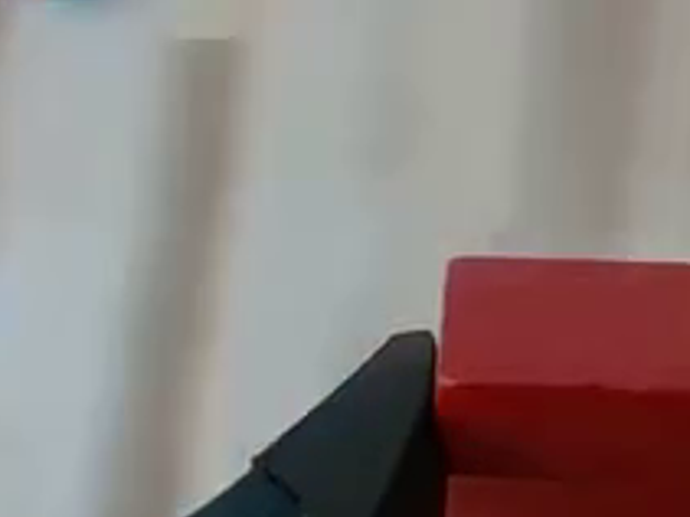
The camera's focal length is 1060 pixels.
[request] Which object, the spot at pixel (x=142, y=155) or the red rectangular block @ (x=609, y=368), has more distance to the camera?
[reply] the spot at pixel (x=142, y=155)
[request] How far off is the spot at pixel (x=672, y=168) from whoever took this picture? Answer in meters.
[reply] 0.249 meters
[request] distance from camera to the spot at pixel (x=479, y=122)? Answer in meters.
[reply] 0.281 meters
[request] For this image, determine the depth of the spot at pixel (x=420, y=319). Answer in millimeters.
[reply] 284 millimeters
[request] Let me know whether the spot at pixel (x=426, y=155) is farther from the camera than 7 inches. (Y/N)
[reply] Y
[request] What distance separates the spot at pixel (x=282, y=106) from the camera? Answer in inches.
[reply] 12.5 inches
